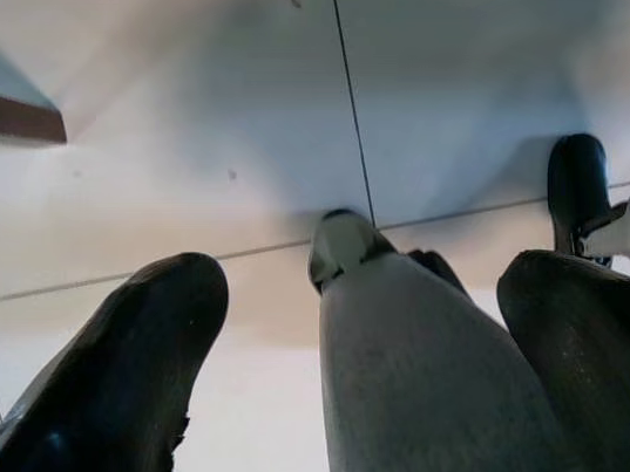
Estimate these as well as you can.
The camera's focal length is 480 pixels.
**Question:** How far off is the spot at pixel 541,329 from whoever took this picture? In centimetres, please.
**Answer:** Around 8.7 centimetres.

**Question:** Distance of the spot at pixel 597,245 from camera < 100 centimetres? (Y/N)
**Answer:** Y.

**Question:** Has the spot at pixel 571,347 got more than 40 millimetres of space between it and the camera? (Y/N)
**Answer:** Y.

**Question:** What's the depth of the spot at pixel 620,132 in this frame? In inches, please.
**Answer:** Around 23.6 inches.

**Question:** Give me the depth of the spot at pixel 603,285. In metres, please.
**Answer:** Around 0.075 metres.

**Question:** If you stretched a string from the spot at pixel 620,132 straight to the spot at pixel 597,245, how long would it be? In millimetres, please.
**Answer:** Around 186 millimetres.

